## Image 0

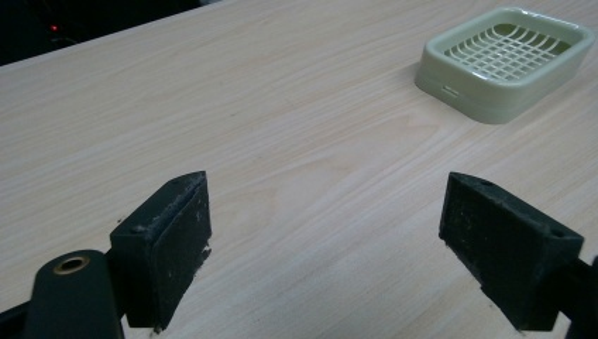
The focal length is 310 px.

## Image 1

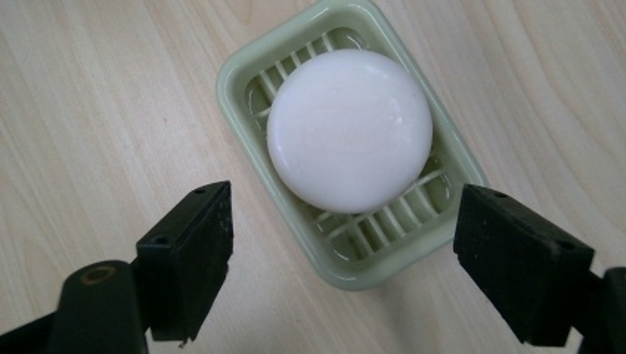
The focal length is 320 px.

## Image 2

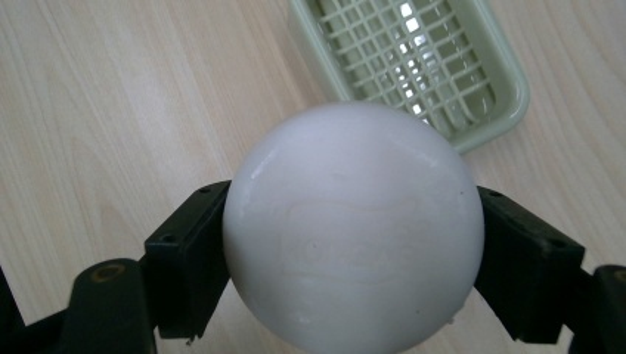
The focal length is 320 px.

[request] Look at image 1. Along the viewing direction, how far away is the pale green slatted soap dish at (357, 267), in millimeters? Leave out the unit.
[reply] 146
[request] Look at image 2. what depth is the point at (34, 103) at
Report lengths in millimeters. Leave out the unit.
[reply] 186
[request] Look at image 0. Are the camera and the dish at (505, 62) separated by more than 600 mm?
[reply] No
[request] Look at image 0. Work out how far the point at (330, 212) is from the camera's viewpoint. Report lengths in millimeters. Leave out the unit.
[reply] 195
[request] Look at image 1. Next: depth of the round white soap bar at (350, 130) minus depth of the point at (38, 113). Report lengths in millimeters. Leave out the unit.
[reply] -64
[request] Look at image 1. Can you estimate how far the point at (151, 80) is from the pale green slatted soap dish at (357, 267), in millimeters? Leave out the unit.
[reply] 152
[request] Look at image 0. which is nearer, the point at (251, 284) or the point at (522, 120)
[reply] point at (251, 284)
